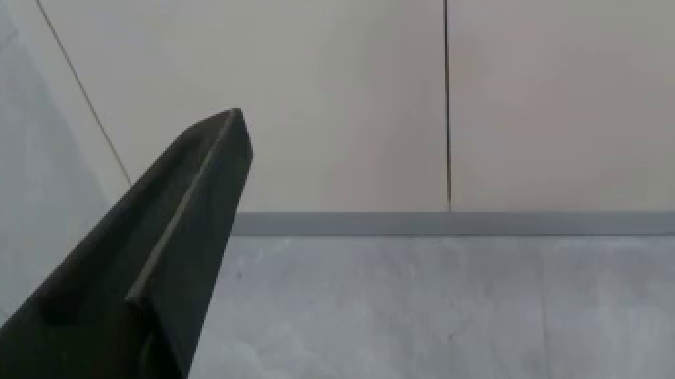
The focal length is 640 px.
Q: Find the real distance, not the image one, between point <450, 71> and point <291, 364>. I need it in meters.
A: 0.448
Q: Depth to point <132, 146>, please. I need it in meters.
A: 0.816
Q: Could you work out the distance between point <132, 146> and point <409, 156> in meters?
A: 0.334
